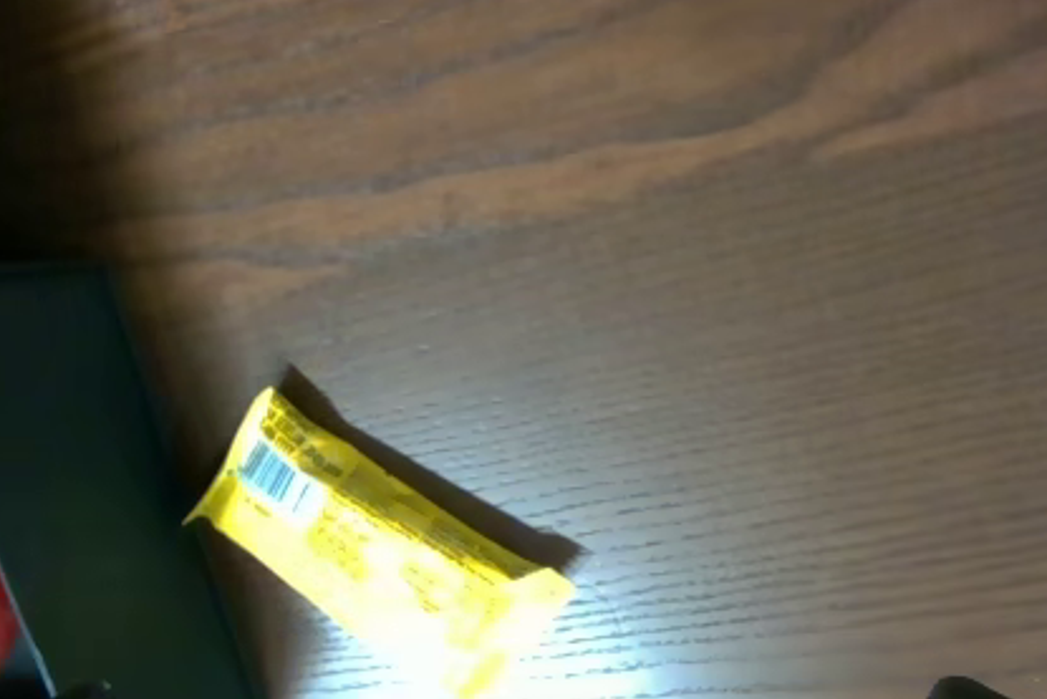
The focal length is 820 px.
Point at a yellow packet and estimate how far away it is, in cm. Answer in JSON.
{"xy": [422, 586], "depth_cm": 25.8}
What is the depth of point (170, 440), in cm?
28.0
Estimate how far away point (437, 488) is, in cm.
26.8
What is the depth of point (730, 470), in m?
0.250
